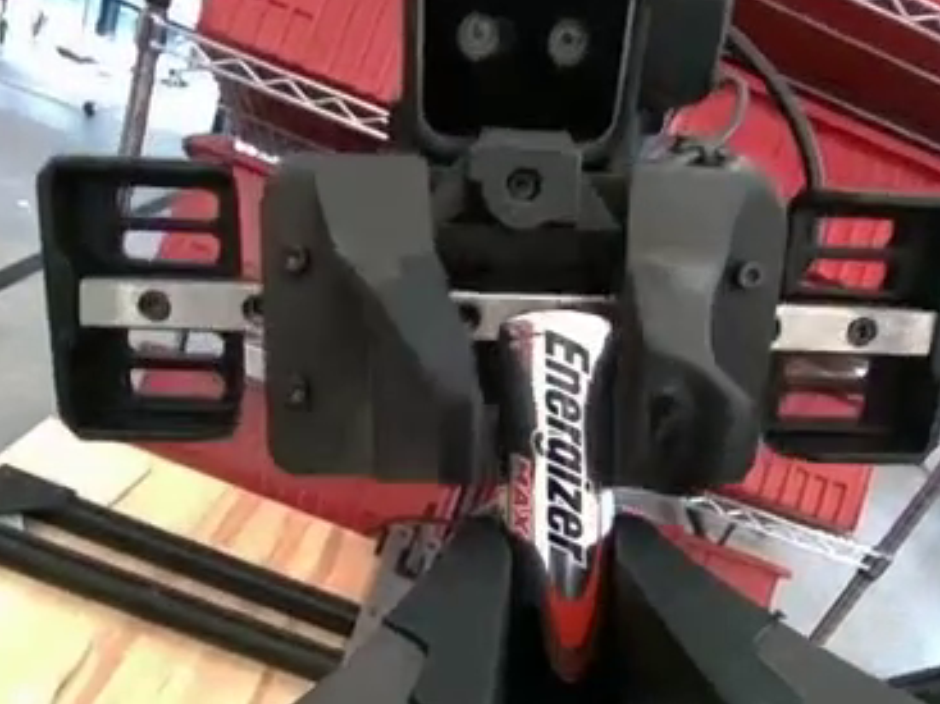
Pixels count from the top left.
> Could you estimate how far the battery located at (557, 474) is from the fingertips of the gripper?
1.7 centimetres
